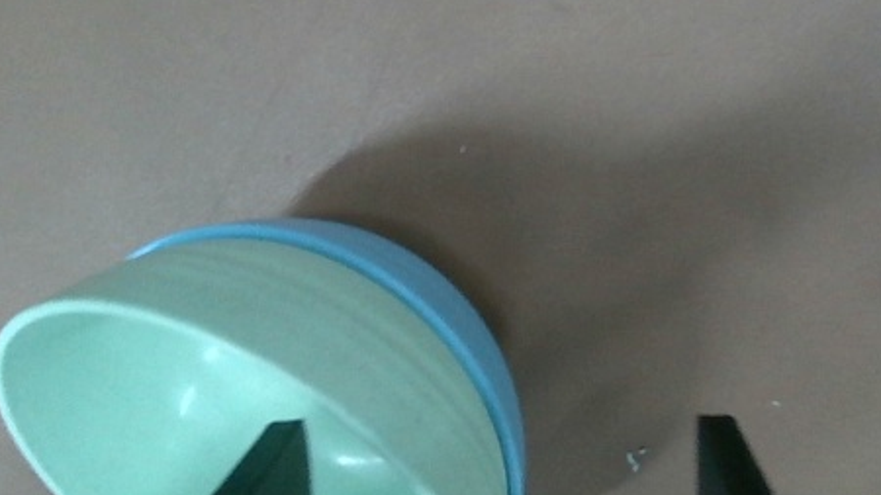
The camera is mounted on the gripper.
The green bowl at column 218, row 417 or the blue bowl at column 461, row 325: which one is nearer the fingertips? Format: JSON
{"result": "blue bowl"}
